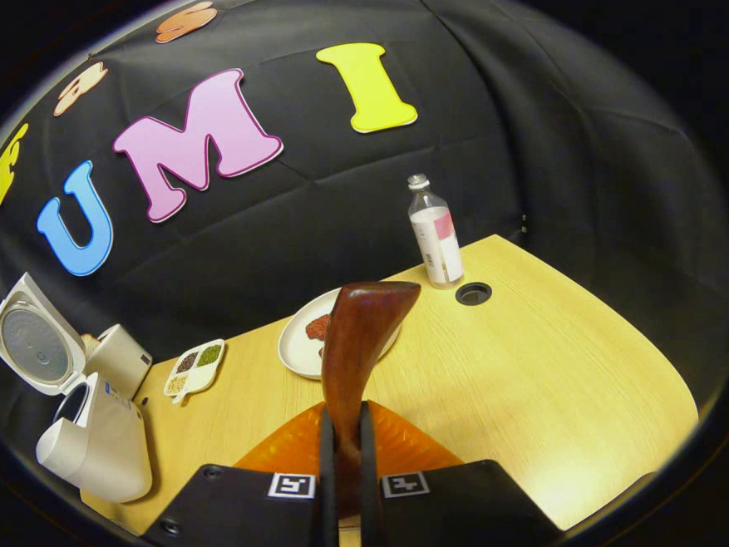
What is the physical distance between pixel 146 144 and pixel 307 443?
0.70 meters

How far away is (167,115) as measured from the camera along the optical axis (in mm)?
372

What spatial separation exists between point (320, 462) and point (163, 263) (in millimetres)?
659

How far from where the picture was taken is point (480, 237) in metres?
0.69

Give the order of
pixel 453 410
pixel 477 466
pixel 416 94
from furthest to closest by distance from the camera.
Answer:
pixel 416 94 → pixel 453 410 → pixel 477 466

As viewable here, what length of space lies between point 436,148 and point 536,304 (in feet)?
1.51

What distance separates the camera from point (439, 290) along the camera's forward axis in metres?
0.41

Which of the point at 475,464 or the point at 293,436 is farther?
the point at 293,436

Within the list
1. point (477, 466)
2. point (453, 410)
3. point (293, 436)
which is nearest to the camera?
point (477, 466)

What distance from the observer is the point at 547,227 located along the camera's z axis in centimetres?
62.7

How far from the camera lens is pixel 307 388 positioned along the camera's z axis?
32.6 centimetres

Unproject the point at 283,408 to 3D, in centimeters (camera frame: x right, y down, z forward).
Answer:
(-10.6, 20.4, 30.2)

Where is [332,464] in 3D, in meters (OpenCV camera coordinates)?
(-0.010, 0.081, 0.076)

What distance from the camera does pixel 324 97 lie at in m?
0.46

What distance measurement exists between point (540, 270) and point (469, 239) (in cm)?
34.0

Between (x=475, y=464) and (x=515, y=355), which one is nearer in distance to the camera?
(x=475, y=464)

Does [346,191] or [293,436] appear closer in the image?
[293,436]

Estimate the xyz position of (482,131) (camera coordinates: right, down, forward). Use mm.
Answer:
(315, -422, 557)

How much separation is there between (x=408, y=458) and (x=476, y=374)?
211mm

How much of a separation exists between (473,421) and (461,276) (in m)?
0.26

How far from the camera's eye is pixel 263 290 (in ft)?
2.01

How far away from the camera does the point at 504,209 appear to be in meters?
0.67

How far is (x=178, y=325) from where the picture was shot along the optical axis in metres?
0.59
